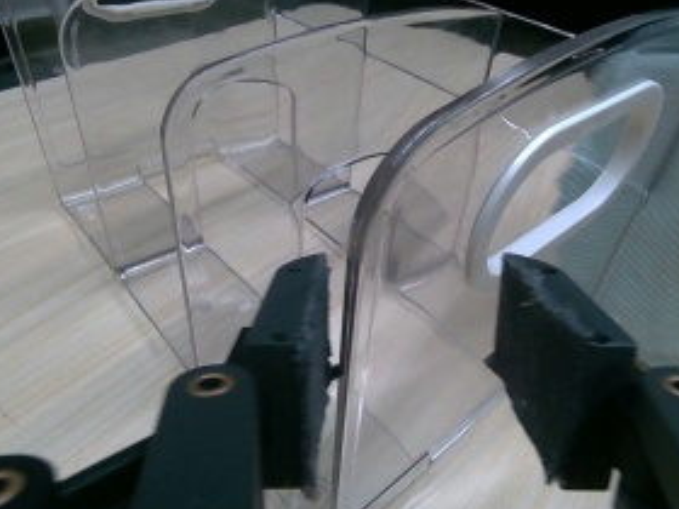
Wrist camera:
Estimate how far from the lens the spot at pixel <153, 284> is.
[1] 14.7 centimeters
[2] 26.0 centimeters
2
Estimate how far from the lens the spot at pixel <314, 306> is.
[1] 16.0 centimeters
[2] 8.4 centimeters
2
Estimate how far from the lens the spot at pixel <580, 209> is.
[1] 16.4 centimeters
[2] 11.0 centimeters
[3] 7.4 centimeters
[4] 24.3 centimeters
1
Estimate how far from the lens the spot at pixel <32, 393> is.
[1] 13.9 centimeters
[2] 9.2 centimeters
[3] 31.7 centimeters
[4] 21.0 centimeters
4
Estimate how far from the lens the spot at pixel <287, 355> is.
[1] 7.2 centimeters
[2] 4.6 centimeters
1
Estimate how far from the lens the spot at pixel <658, 178> is.
[1] 18.0 centimeters
[2] 12.0 centimeters
1
what depth is the spot at pixel <357, 323> at
[1] 18.7 centimeters
[2] 9.1 centimeters
[3] 4.4 centimeters
[4] 38.4 centimeters
2
I need the actual distance from the spot at pixel <153, 284> to the spot at pixel <580, 209>, not the on-screen one.
[1] 13.6 centimeters
[2] 19.4 centimeters
2
